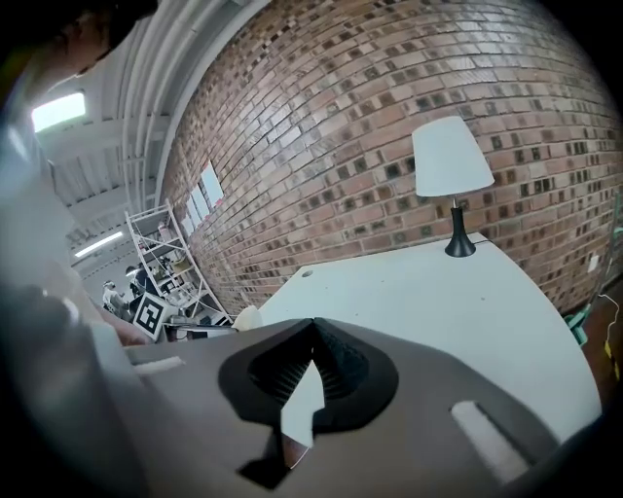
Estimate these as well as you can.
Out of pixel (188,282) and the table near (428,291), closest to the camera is the table near (428,291).
